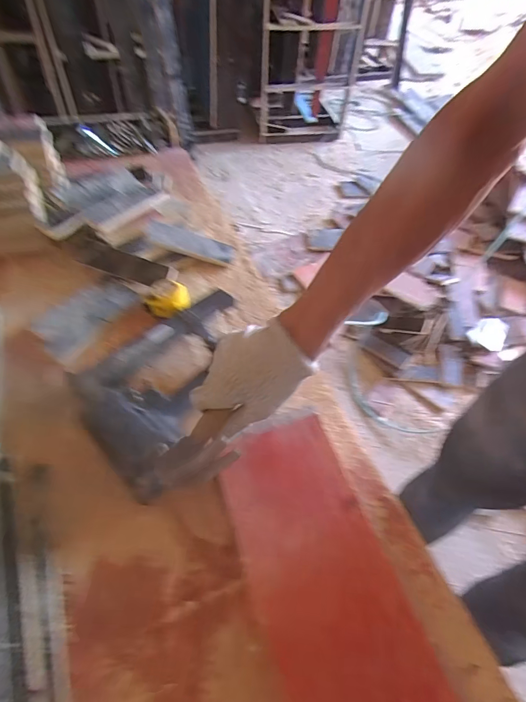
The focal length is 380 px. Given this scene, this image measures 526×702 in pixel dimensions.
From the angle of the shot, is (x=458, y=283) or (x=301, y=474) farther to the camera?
(x=458, y=283)

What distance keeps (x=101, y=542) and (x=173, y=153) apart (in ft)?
3.078

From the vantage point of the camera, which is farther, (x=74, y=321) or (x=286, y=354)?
(x=74, y=321)

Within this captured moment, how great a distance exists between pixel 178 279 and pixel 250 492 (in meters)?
0.421

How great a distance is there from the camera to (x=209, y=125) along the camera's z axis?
2326 millimetres

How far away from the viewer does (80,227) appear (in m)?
0.690

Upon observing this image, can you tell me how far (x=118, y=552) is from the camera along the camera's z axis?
0.453 metres

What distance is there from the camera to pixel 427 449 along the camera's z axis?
1.240 m

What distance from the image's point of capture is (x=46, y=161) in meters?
0.750

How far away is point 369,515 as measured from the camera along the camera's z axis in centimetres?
50.5

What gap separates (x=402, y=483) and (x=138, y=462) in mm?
966

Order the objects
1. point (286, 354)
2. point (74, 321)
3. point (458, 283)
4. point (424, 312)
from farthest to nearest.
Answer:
1. point (458, 283)
2. point (424, 312)
3. point (74, 321)
4. point (286, 354)

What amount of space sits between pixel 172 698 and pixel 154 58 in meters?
1.874

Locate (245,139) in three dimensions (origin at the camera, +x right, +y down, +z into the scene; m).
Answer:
(-0.103, -1.258, 2.252)

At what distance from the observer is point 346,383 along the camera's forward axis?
1371mm

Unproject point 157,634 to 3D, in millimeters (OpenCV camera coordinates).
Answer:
(-116, 311, 415)

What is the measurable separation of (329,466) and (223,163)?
2.023 meters

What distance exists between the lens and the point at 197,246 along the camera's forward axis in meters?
0.746

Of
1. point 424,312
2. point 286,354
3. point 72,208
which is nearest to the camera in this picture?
point 286,354

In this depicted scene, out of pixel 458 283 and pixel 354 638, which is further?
pixel 458 283

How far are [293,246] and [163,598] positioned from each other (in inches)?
62.76

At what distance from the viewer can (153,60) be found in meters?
1.483

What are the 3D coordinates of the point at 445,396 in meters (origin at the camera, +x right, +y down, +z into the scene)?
(0.658, 0.163, 1.368)
